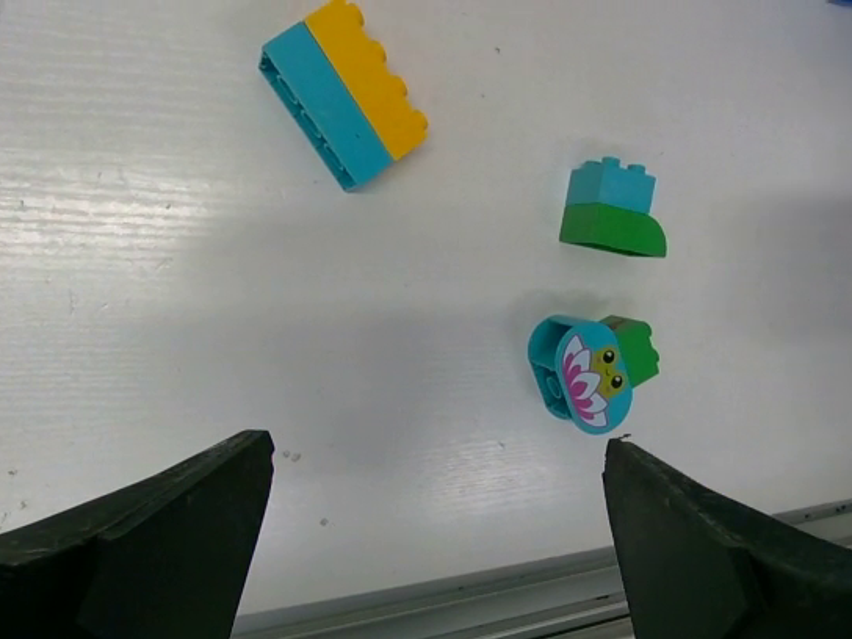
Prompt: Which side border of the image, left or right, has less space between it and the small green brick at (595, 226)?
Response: Right

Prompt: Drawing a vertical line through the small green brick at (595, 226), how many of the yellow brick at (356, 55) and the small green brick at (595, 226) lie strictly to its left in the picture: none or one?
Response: One

